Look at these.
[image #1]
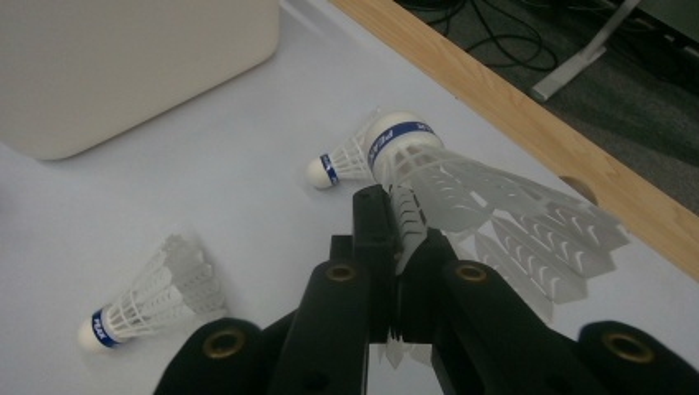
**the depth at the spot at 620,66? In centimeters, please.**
It's about 149.4 cm away.

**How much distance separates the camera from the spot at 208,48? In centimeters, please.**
It's 29.3 cm away.

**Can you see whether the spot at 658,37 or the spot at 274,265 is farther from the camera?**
The farther one is the spot at 658,37.

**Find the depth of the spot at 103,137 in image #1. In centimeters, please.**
It's 28.5 cm away.

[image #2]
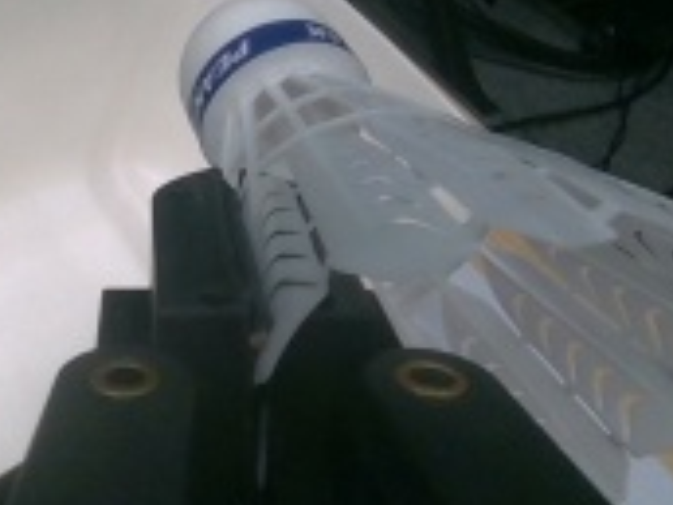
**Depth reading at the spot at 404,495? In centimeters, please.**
Maybe 6.5 cm.

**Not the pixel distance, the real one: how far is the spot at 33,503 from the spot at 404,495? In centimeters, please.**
Around 2.6 cm, point to point.

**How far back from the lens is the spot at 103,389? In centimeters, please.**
The camera is 6.8 cm from the spot at 103,389.

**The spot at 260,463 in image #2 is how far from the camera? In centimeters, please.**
It's about 8.1 cm away.

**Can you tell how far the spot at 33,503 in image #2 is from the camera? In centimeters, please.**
Its depth is about 5.6 cm.

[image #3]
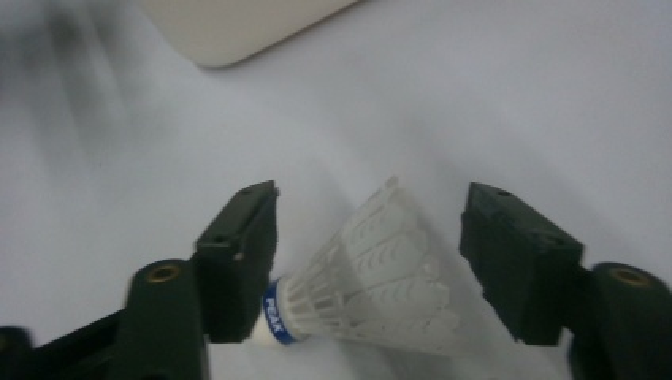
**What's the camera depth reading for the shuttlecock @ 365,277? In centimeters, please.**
Estimated at 10.5 cm.

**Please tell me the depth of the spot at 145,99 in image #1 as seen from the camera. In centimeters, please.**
About 28.6 cm from the camera.

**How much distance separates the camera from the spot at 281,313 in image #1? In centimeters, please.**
The camera is 25.0 cm from the spot at 281,313 in image #1.

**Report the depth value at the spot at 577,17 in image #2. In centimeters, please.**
Roughly 162.1 cm from the viewpoint.

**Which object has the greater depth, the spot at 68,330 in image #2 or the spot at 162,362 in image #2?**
The farther one is the spot at 68,330 in image #2.

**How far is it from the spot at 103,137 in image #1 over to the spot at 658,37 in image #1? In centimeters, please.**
Roughly 218.6 cm.

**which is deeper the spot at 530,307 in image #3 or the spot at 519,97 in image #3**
Probably the spot at 519,97 in image #3.

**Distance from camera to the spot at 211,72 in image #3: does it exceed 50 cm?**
No.

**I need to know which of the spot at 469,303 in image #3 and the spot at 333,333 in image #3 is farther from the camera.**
The spot at 469,303 in image #3 is the more distant one.

